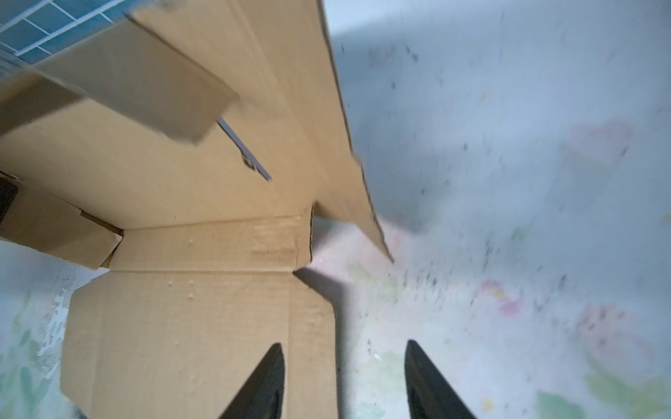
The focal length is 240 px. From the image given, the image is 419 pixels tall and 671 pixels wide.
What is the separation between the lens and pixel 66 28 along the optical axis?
487mm

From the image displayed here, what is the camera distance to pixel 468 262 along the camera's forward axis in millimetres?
185

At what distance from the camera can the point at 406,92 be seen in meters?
0.228

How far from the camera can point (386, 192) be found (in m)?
0.215

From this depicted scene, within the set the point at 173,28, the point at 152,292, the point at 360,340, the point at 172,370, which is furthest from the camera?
the point at 152,292

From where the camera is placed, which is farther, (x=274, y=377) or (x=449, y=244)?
(x=449, y=244)

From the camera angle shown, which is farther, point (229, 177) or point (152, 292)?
point (152, 292)

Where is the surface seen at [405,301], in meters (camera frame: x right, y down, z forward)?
(0.053, 0.063, 0.193)

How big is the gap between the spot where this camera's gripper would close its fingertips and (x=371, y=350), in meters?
0.115

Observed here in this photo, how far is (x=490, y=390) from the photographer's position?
166 mm

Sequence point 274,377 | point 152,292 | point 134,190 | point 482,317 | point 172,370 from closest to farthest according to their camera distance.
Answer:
point 274,377, point 482,317, point 134,190, point 172,370, point 152,292

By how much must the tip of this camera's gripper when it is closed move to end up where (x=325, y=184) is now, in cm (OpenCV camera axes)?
(-1.1, -7.5, 8.7)

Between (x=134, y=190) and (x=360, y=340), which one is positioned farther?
(x=134, y=190)

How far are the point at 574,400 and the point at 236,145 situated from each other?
0.270 m

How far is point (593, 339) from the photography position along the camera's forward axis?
15.4 centimetres

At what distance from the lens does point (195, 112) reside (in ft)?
0.354

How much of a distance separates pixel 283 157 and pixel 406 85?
0.148 meters

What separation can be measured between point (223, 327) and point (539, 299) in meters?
0.276

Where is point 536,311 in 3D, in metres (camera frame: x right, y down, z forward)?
(0.137, 0.060, 0.166)

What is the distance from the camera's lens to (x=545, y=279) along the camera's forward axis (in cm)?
16.8

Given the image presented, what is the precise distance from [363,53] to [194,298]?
30.8cm

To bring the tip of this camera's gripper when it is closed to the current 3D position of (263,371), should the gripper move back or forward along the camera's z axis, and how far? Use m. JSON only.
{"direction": "back", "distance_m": 0.018}

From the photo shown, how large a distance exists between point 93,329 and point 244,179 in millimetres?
310

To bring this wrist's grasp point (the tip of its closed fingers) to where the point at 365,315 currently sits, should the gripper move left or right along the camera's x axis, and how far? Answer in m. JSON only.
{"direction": "right", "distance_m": 0.021}

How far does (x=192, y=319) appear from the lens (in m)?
0.255

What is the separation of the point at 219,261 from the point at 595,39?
38.3cm

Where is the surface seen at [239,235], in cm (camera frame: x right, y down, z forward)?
(-10.9, 1.7, 25.3)
